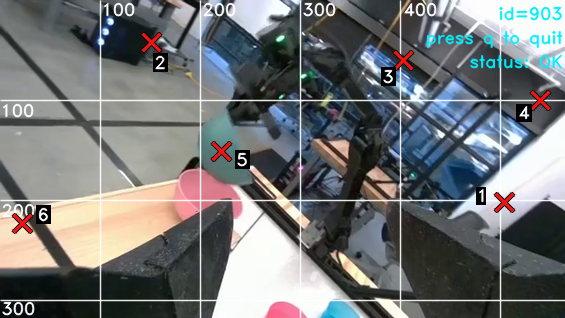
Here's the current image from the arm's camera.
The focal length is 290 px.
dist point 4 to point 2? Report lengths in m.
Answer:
Around 4.91 metres.
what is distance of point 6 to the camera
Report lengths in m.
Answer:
Around 0.39 metres.
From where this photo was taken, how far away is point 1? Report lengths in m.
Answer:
Around 3.96 metres.
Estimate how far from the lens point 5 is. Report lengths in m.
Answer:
Around 0.53 metres.
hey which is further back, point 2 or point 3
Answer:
Point 3.
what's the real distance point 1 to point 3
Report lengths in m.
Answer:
Around 2.44 metres.
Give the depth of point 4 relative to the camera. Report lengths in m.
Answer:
Around 3.70 metres.
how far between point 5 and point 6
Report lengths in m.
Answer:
Around 0.30 metres.
